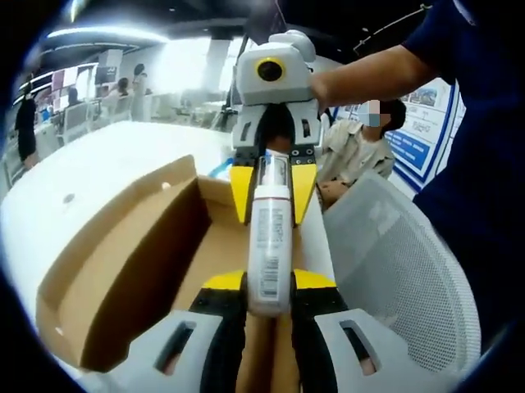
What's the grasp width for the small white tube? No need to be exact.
1 inch.

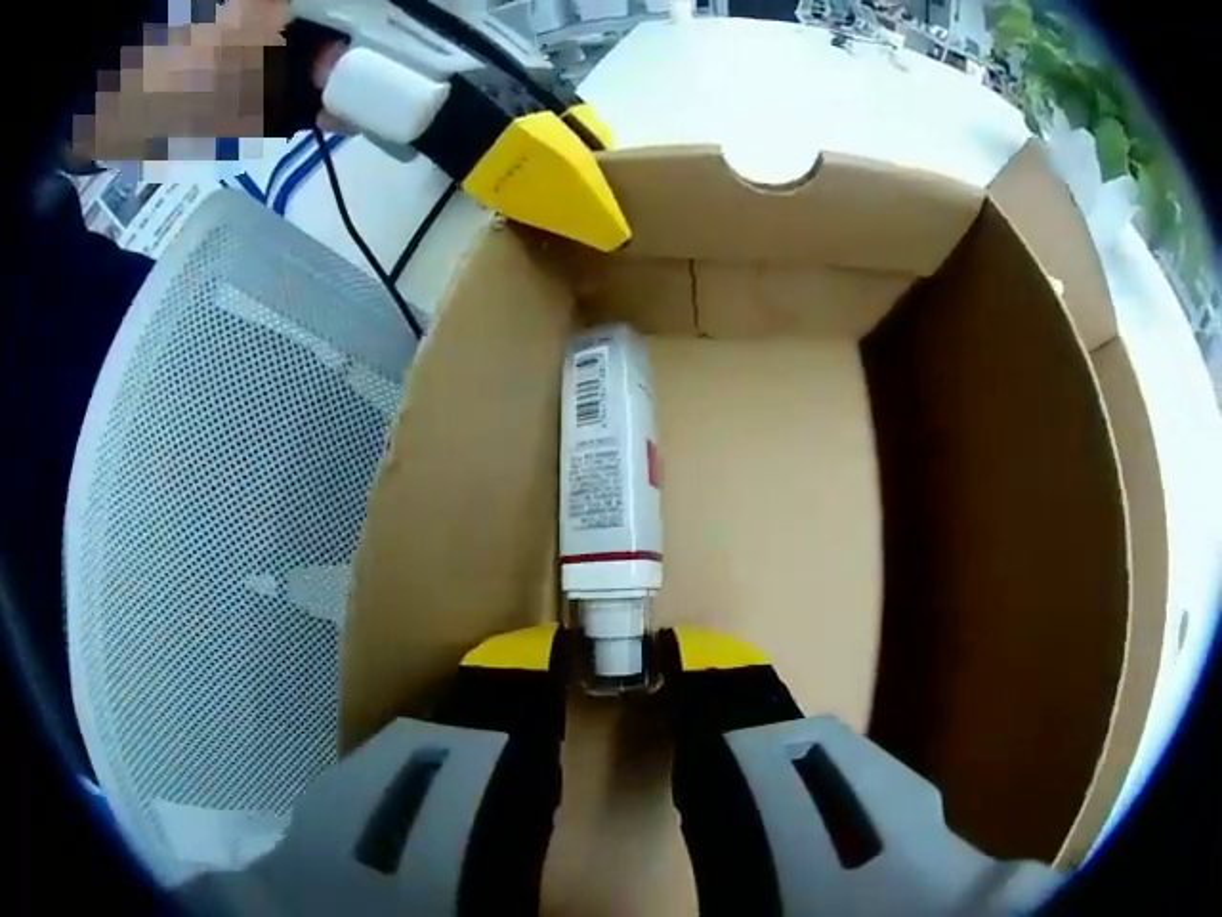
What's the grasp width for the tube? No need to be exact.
1 inch.

